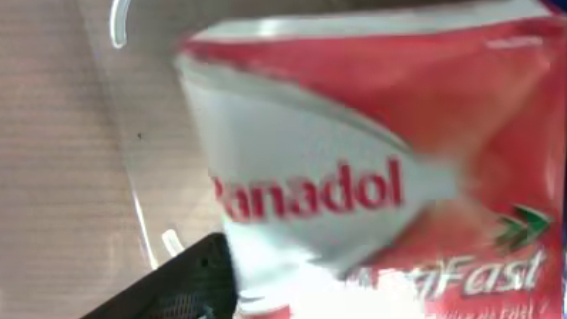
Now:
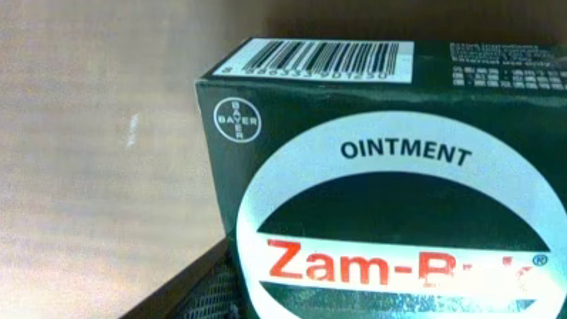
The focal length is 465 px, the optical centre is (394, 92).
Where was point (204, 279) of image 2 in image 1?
on the gripper
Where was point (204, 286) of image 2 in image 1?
on the gripper
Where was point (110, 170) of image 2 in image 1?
out of view
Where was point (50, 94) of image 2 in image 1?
out of view
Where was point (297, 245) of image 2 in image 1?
out of view
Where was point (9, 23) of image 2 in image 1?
out of view
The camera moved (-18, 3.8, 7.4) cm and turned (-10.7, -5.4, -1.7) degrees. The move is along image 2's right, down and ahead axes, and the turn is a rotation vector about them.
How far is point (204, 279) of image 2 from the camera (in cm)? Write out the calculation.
In image 1: it moves with the camera, so can't triangulate
Depth ≈ 7.2 cm
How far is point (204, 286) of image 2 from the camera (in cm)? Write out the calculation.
In image 1: it moves with the camera, so can't triangulate
Depth ≈ 7.2 cm
